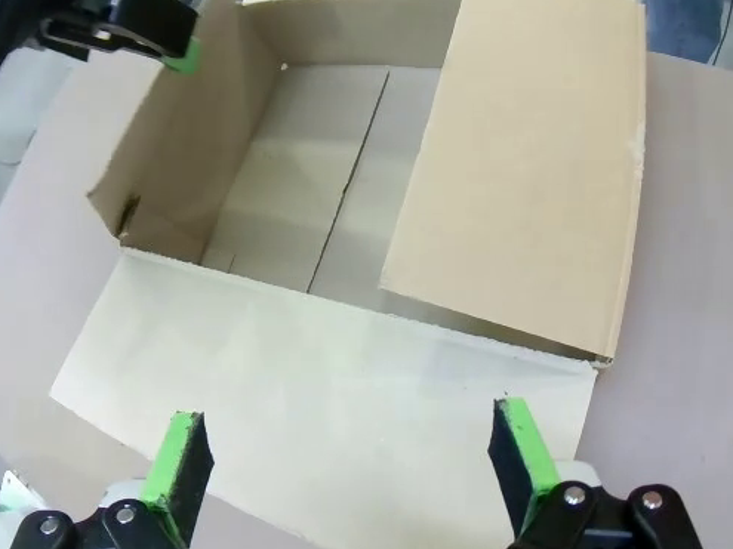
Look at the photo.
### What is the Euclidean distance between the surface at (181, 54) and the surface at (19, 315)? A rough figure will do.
18 inches

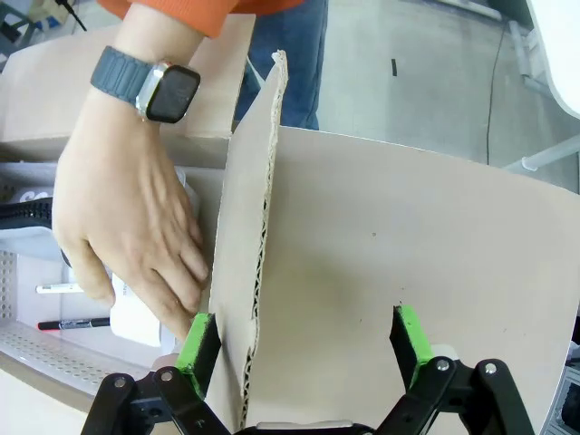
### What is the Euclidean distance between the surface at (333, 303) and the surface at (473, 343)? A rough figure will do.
6 inches

